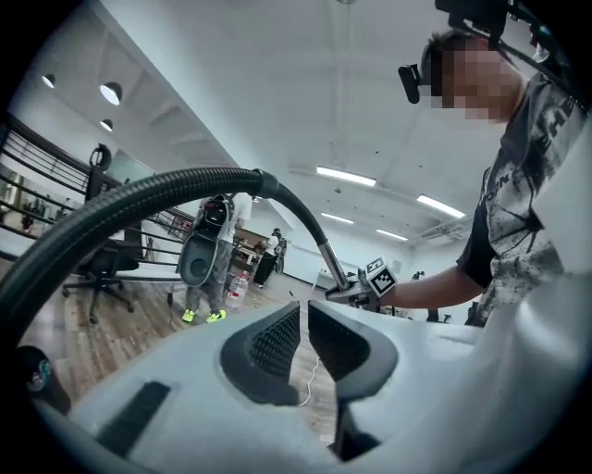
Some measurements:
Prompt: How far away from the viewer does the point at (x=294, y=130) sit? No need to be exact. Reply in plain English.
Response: Its depth is about 278 centimeters.

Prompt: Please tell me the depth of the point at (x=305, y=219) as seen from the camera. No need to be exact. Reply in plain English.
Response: 34 centimeters.

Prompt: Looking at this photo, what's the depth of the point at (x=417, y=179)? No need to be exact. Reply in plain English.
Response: The camera is 266 centimeters from the point at (x=417, y=179).

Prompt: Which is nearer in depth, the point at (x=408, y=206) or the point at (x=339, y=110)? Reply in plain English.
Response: the point at (x=339, y=110)

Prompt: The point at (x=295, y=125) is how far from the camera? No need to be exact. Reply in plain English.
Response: I'd say 266 centimeters.

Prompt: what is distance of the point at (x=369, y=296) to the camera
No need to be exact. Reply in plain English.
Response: The depth is 34 centimeters.

